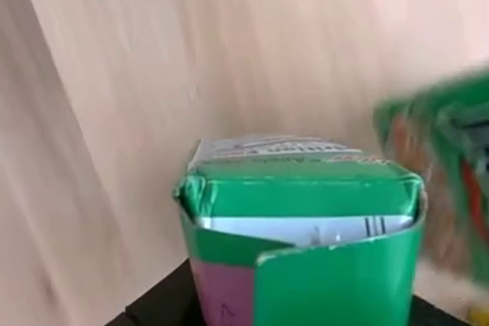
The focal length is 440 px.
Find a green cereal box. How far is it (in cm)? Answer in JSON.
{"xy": [304, 212], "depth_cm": 6.0}
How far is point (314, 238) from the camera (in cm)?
6.0
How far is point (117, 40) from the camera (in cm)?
17.8
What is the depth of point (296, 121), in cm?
18.7
